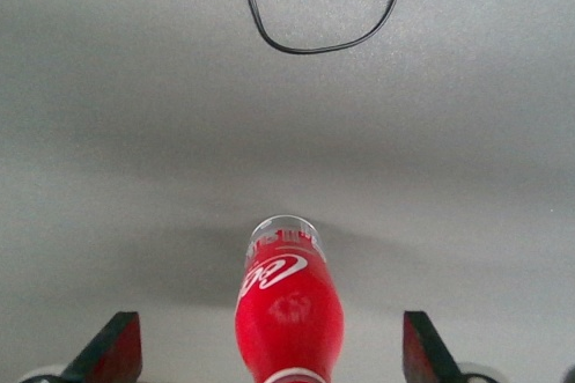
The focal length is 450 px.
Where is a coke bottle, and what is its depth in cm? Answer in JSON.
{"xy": [289, 334], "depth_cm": 16.8}
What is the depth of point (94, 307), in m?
0.31
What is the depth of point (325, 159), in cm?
30.2
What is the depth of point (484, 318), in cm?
32.5
